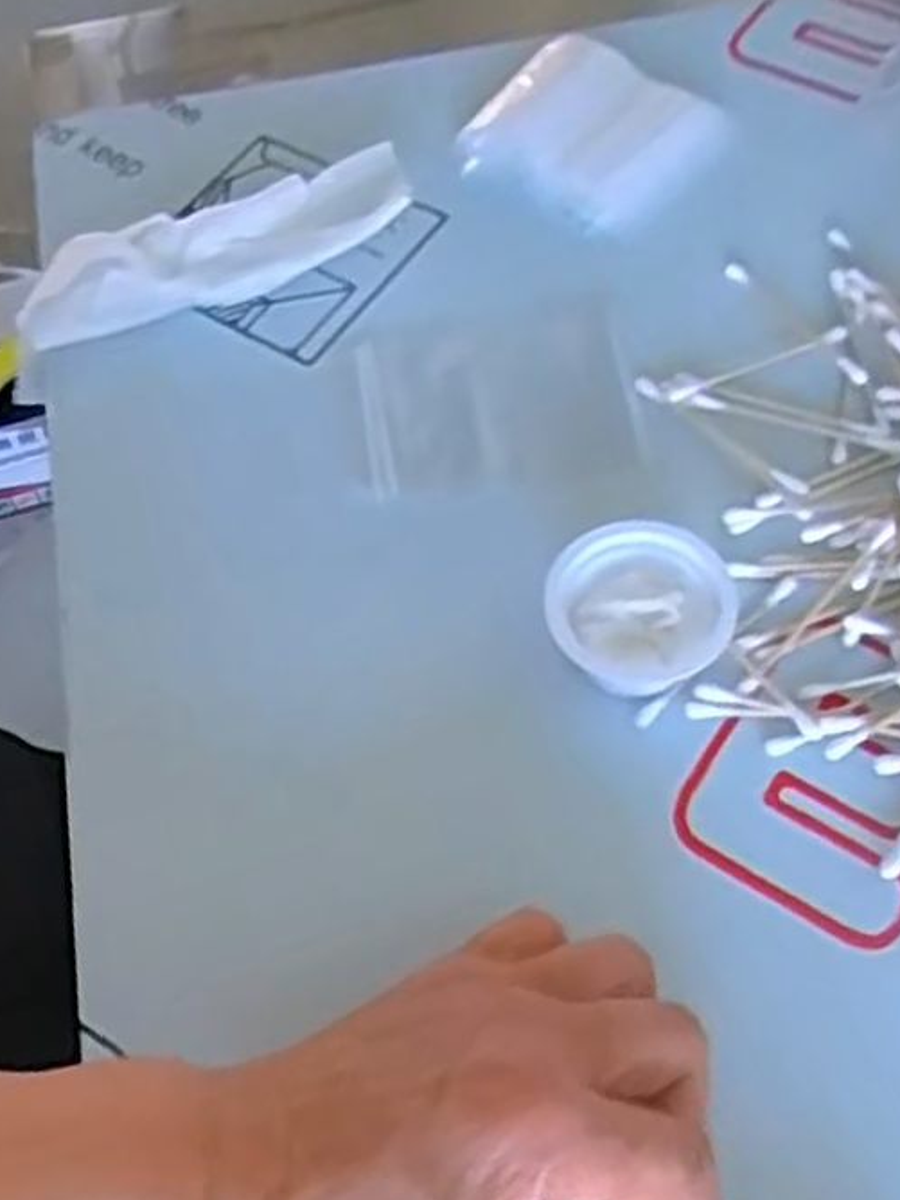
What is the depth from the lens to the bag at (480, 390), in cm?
45.1
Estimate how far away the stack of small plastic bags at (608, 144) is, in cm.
50.4
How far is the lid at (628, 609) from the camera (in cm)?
38.6
